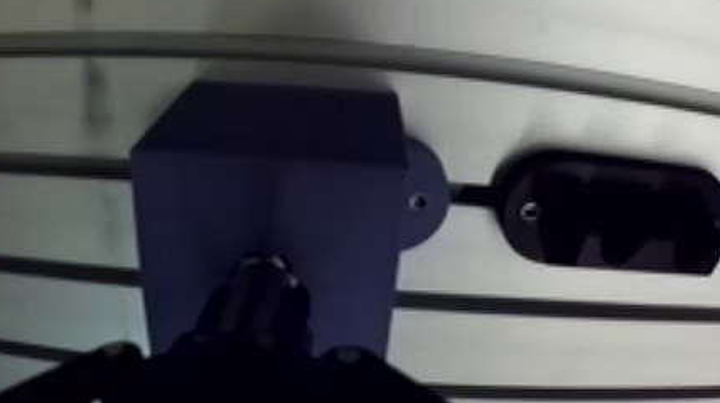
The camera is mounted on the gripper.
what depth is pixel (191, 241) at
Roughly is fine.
17 centimeters
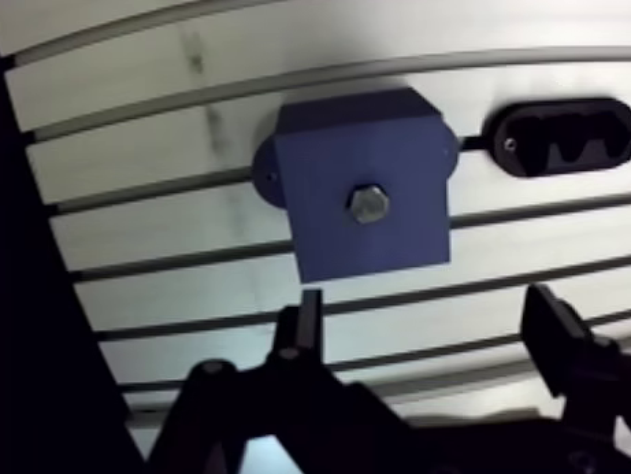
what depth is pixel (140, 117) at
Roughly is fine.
29 centimeters
